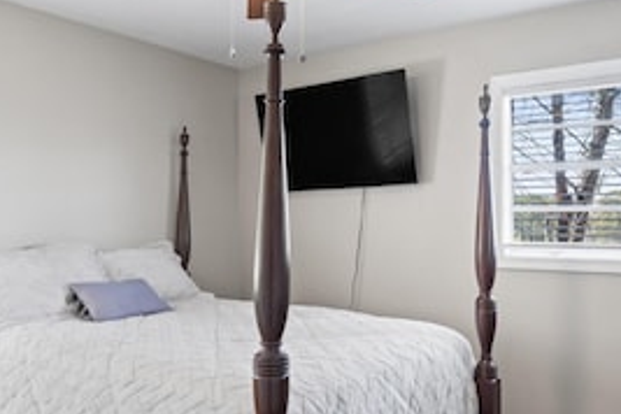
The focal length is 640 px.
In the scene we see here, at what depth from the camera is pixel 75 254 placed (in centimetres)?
337

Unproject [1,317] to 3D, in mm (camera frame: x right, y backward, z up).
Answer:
(-1364, -2923, -492)

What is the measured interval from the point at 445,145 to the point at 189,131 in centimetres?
171

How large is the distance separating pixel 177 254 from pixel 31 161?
41.1 inches

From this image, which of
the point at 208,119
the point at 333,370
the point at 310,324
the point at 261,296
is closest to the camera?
the point at 261,296

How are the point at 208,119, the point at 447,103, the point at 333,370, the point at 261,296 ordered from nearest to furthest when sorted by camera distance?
the point at 261,296
the point at 333,370
the point at 447,103
the point at 208,119

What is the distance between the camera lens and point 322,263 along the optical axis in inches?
166

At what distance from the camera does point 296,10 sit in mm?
3392

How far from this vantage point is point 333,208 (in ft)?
13.7

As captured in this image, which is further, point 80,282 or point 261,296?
point 80,282

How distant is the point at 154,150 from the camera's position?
4.08m

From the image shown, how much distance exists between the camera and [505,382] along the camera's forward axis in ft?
11.2

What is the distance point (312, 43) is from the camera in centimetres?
401

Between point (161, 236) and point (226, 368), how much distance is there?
6.74ft

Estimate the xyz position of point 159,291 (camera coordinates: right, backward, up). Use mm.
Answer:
(-830, -3615, -474)

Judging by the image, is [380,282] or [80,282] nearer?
[80,282]

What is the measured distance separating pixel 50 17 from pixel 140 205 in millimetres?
1172

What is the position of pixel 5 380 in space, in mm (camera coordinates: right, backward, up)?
(-1208, -2627, -693)

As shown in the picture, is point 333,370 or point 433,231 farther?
point 433,231

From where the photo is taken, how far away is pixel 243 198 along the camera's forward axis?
4.67 meters

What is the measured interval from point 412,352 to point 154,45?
2.63 metres

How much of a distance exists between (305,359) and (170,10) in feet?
6.78

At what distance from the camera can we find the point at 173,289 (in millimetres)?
3674
